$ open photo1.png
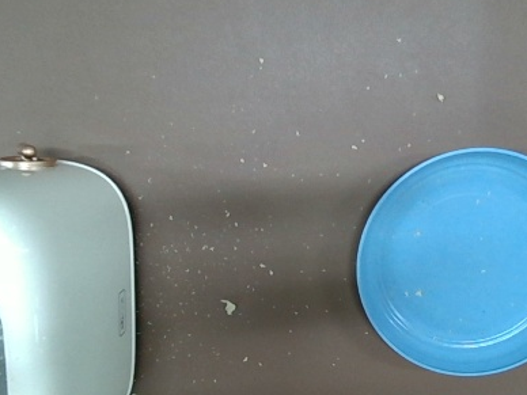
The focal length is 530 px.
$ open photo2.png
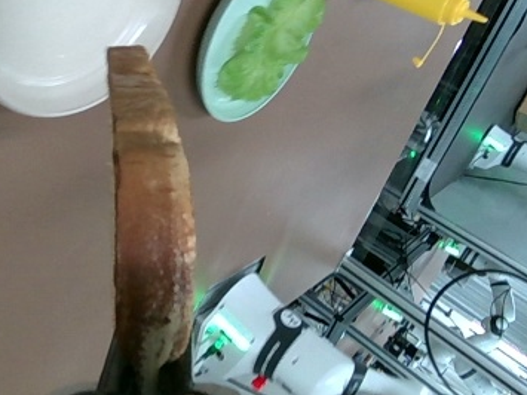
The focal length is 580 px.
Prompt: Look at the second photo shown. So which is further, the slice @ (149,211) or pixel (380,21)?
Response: pixel (380,21)

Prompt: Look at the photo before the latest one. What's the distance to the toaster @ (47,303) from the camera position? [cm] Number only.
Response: 32.1

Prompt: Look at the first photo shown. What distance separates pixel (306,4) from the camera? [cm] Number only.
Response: 42.3

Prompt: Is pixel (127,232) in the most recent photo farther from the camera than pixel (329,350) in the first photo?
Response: No

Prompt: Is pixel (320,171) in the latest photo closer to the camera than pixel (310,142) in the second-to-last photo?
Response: No

